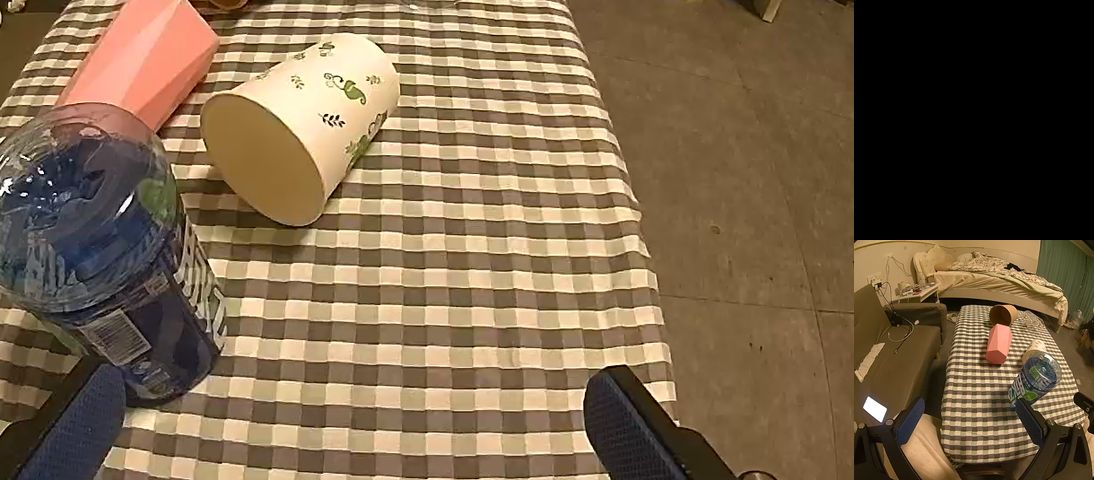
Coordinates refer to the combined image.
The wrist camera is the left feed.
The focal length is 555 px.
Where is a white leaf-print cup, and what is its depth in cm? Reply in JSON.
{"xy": [302, 139], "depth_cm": 21.5}
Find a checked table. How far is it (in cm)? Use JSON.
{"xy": [430, 285], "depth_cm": 24.3}
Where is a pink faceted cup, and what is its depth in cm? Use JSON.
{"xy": [137, 61], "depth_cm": 26.3}
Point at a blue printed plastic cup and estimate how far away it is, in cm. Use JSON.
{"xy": [105, 259], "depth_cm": 14.5}
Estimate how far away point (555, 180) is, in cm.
27.6
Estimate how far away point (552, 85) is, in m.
0.32
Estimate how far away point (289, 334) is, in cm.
23.0
